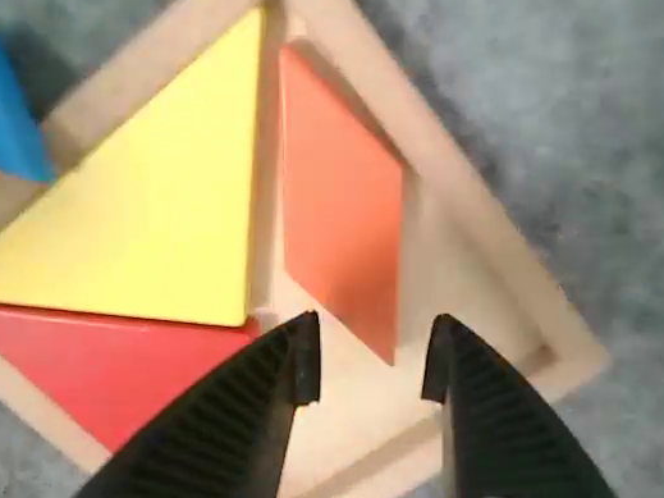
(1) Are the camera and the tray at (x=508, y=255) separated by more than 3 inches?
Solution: Yep.
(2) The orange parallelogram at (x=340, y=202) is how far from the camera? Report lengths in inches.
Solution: Close to 4.9 inches.
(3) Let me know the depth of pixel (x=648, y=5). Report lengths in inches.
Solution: I'd say 4.6 inches.
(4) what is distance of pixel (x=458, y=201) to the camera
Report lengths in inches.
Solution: Pixel (x=458, y=201) sits about 4.9 inches away.
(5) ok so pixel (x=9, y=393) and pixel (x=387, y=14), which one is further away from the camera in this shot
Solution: Pixel (x=9, y=393) is the more distant one.
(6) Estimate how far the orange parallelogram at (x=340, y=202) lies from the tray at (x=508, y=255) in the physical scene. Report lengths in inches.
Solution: Best guess: 1.6 inches.
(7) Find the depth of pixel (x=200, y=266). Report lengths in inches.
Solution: 5.1 inches.
